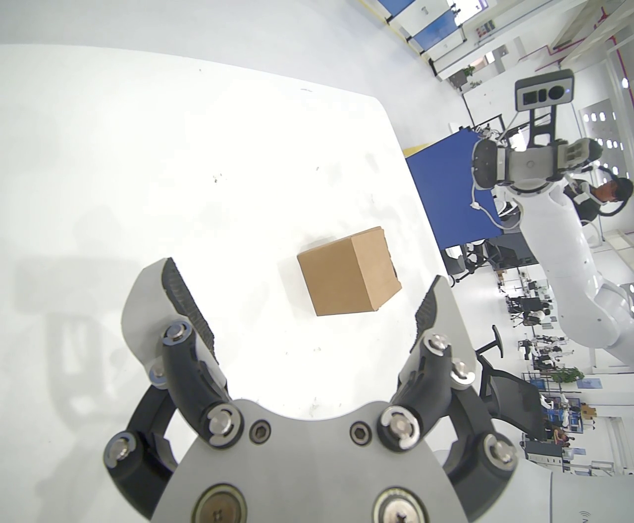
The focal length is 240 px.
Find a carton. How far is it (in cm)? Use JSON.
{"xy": [346, 278], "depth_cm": 26.5}
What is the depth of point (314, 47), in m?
1.96
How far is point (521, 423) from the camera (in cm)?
117.5
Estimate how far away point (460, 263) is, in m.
2.46
